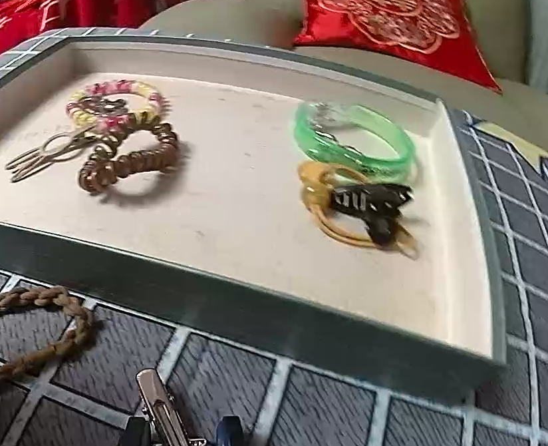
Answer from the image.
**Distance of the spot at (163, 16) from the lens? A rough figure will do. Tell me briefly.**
Estimated at 25 inches.

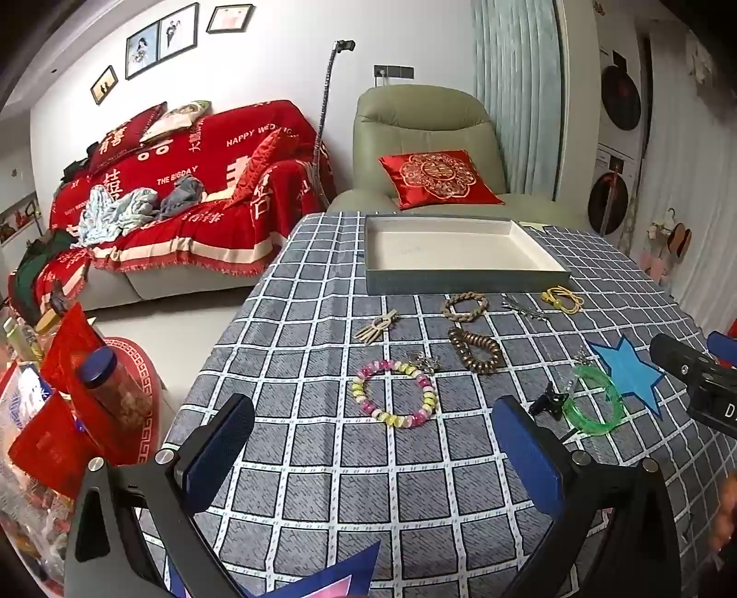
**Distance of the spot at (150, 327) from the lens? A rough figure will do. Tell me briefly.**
Estimated at 46 inches.

